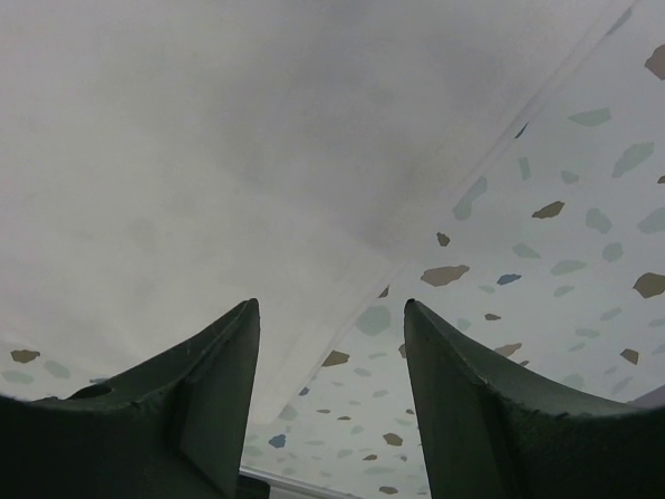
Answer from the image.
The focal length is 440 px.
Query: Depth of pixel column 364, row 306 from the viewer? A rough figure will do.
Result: Approximately 23cm.
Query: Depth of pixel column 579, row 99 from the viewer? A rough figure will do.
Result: Approximately 16cm.
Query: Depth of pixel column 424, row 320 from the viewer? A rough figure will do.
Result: Approximately 12cm.
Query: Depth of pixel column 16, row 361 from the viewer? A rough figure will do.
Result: Approximately 27cm.
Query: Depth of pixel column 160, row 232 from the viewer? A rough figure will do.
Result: Approximately 20cm.
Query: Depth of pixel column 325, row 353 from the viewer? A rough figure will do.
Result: Approximately 25cm.
